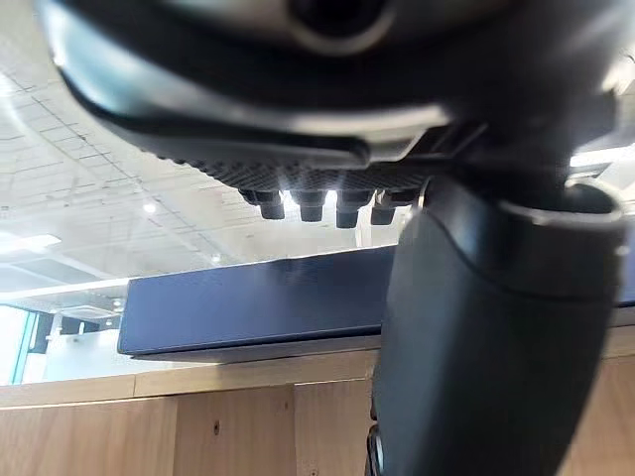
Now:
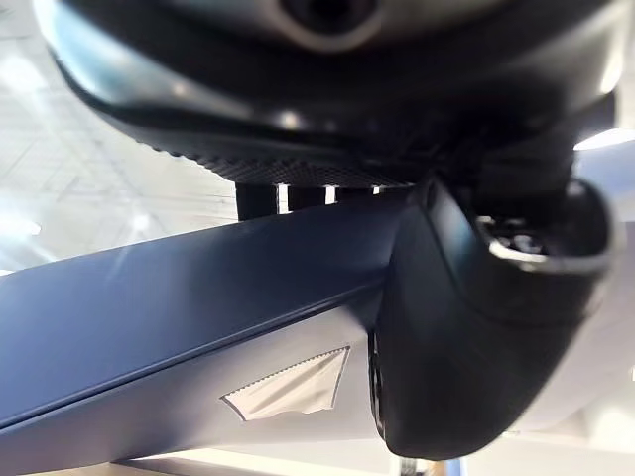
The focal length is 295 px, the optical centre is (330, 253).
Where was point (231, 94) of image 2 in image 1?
on the gripper
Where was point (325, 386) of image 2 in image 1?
hidden
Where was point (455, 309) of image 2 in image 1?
on the gripper
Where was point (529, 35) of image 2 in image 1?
on the gripper
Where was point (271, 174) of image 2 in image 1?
on the gripper
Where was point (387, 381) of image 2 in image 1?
on the gripper
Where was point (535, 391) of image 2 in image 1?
on the gripper
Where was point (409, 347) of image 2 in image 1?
on the gripper
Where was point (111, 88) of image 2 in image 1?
on the gripper
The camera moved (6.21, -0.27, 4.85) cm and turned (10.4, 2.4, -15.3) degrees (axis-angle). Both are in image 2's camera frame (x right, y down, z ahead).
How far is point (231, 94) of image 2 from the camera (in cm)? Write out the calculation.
Match in image 1: it moves with the camera, so can't triangulate
Estimated depth: about 4.8 cm
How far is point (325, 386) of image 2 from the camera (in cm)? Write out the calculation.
Match in image 1: hidden, so can't triangulate
Estimated depth: about 11.6 cm
